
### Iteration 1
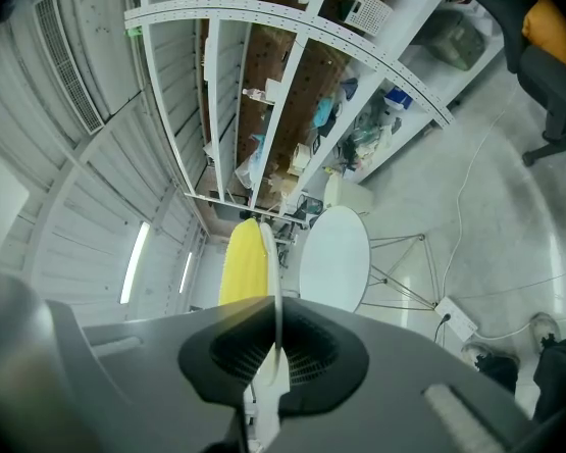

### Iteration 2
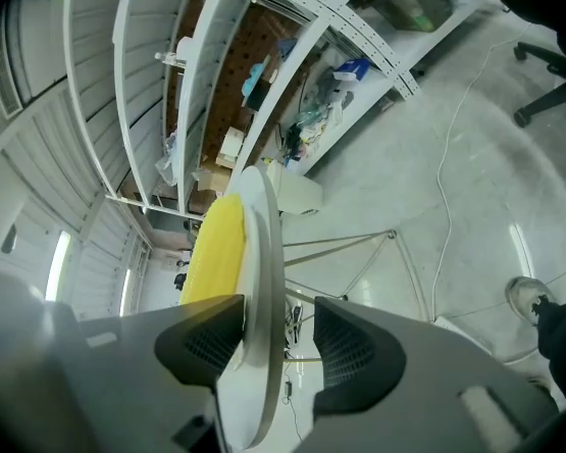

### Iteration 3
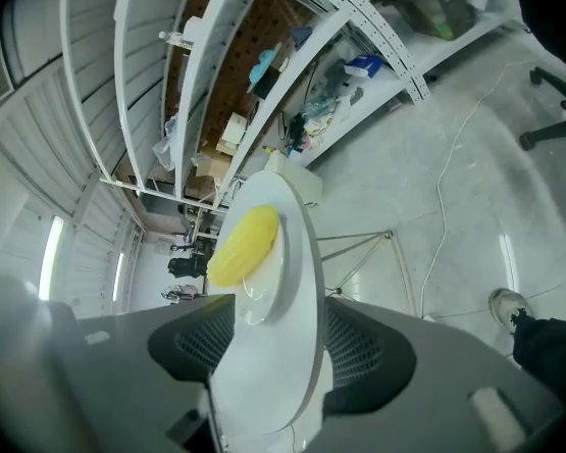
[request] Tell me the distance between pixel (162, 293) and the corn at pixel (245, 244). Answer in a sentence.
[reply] The distance from pixel (162, 293) to the corn at pixel (245, 244) is 310.7 cm.
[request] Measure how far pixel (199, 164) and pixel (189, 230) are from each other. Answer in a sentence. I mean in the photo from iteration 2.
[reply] The actual distance between pixel (199, 164) and pixel (189, 230) is close to 126.1 cm.
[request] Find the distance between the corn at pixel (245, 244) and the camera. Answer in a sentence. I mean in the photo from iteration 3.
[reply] The depth of the corn at pixel (245, 244) is 14.4 cm.
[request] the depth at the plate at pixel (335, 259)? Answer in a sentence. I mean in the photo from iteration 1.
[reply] The distance from the camera to the plate at pixel (335, 259) is 55.4 cm.
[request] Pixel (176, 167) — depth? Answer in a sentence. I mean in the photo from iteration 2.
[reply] The depth of pixel (176, 167) is 101.1 cm.
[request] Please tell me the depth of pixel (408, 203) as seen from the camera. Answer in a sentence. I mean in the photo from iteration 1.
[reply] By my estimate, pixel (408, 203) is 84.9 cm from the camera.
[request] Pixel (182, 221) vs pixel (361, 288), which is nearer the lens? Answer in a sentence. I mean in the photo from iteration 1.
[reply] Weighing pixel (182, 221) against pixel (361, 288) for camera distance, the nearer is pixel (361, 288).
